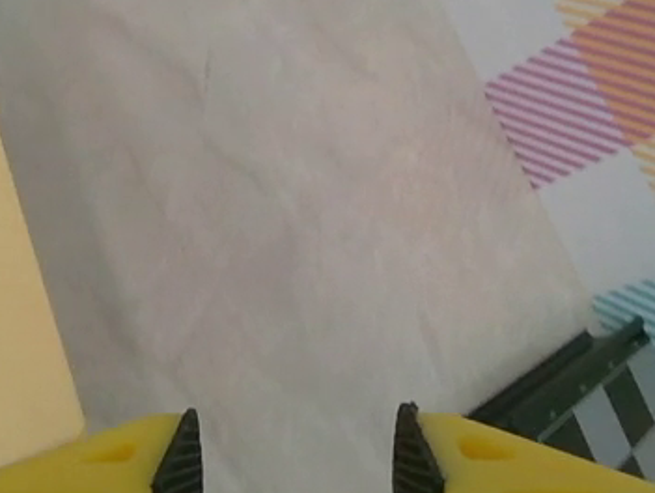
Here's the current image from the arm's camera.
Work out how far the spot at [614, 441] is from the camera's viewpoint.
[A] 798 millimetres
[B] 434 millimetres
[B] 434 millimetres
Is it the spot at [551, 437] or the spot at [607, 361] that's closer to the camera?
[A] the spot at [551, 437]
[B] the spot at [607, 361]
[A] the spot at [551, 437]
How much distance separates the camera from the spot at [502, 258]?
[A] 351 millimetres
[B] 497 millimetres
[B] 497 millimetres
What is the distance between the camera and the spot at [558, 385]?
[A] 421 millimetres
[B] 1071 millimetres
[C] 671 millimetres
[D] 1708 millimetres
[A] 421 millimetres
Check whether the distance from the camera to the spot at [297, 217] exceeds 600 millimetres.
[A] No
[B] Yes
[A] No
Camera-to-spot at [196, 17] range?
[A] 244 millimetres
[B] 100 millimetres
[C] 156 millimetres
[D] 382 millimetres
[D] 382 millimetres
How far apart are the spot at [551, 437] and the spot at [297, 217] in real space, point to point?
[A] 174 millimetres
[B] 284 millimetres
[A] 174 millimetres
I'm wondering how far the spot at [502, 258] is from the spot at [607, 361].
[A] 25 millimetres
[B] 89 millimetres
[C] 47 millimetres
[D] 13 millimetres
[B] 89 millimetres
